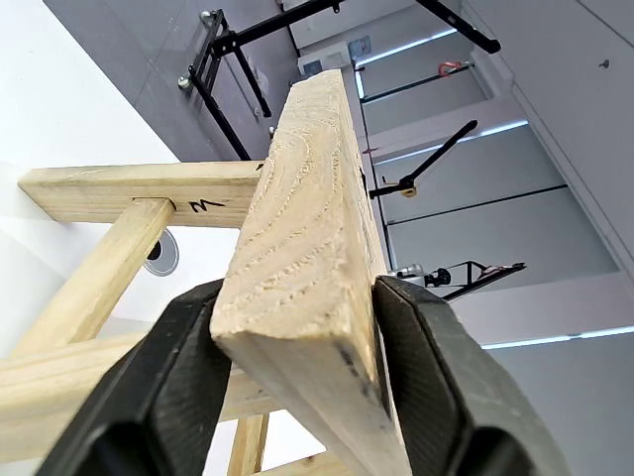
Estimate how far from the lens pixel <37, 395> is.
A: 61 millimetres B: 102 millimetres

B

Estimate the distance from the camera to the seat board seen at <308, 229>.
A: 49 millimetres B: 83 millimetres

B

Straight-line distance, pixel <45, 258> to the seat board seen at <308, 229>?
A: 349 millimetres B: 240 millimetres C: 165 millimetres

B

